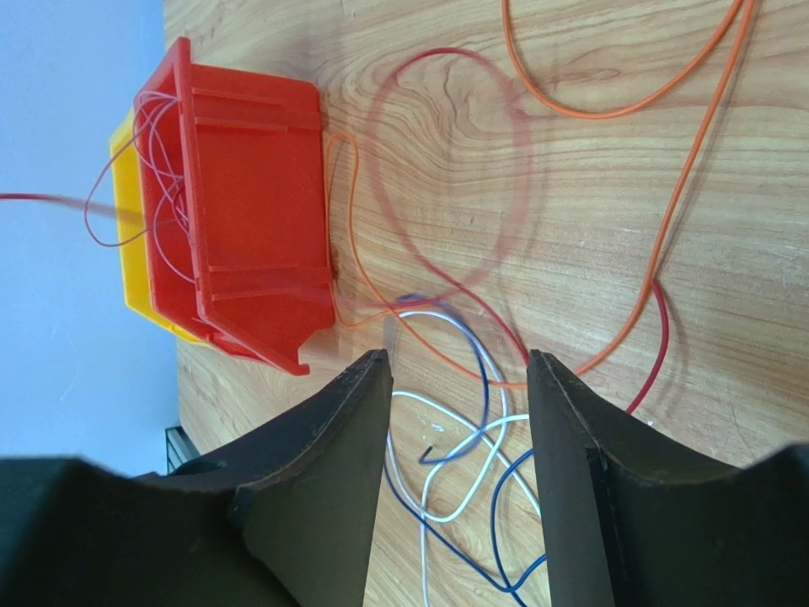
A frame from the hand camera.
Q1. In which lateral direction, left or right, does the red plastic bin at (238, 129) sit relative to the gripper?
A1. Left, I think.

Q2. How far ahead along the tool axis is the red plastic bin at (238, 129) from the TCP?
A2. Approximately 17.2 cm.

